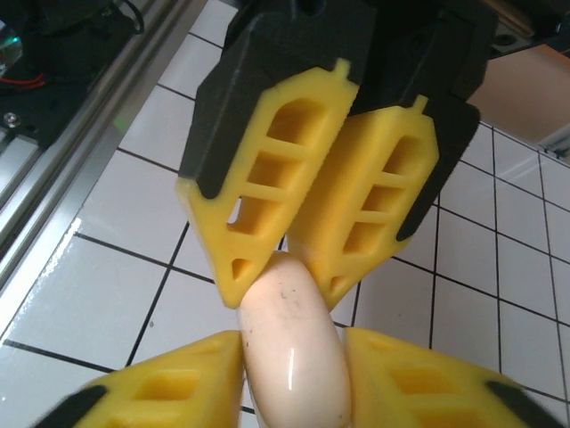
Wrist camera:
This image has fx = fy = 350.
Input: farther from camera: the case @ (293, 356) or pixel (52, 382)?
Output: The more distant is pixel (52, 382).
Input: Which is closer: pixel (202, 161), pixel (32, 193)?
Output: The closer one is pixel (202, 161).
Input: Where along the depth axis is pixel (356, 251), counting from the camera (metres)?
Output: I'd say 0.101 m.
Input: What's the z-distance of pixel (331, 333) from the camera (metres)?
Output: The depth is 0.082 m.
